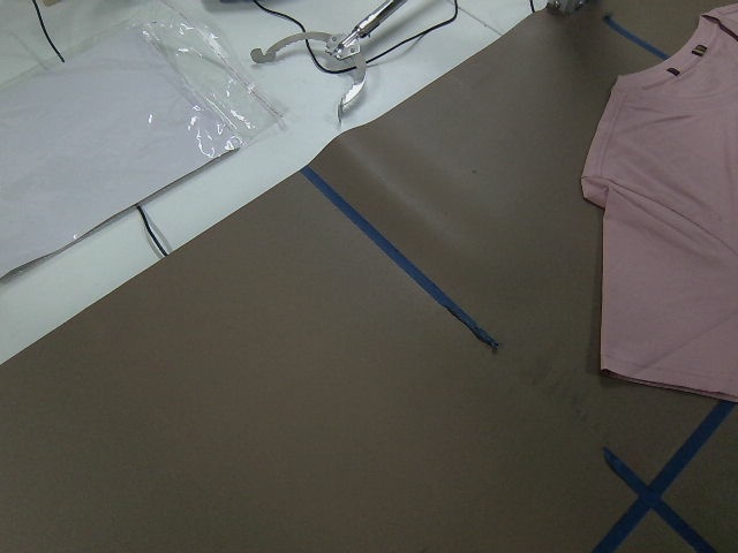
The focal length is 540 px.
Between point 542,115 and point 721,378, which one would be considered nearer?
point 721,378

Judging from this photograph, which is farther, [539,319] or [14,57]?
[14,57]

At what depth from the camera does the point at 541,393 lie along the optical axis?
1.355 feet

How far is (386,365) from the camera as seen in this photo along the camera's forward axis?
42.6 cm

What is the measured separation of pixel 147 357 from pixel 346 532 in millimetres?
208

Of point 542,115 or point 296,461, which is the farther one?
point 542,115

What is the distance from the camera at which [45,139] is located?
680 mm

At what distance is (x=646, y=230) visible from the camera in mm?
482

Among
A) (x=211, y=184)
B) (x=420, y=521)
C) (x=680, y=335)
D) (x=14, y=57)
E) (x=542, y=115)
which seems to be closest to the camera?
(x=420, y=521)

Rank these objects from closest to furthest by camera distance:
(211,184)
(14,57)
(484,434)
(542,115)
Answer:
(484,434), (542,115), (211,184), (14,57)

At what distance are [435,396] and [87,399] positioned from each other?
10.66 inches

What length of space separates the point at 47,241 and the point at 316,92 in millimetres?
378

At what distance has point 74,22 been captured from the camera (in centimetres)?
80.0

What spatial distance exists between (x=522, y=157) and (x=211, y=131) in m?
0.395

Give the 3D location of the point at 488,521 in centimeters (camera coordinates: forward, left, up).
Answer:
(37.1, -8.2, -16.7)

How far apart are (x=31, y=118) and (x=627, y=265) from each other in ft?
2.399

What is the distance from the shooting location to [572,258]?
47.1 centimetres

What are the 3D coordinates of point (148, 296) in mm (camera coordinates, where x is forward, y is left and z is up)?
(459, 189, -15)

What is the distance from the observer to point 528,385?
1.366ft

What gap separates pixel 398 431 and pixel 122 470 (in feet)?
0.669

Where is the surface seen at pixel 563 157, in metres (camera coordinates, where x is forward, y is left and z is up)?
(0.526, -0.190, 0.120)

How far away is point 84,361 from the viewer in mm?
433

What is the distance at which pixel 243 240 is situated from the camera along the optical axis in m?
0.485
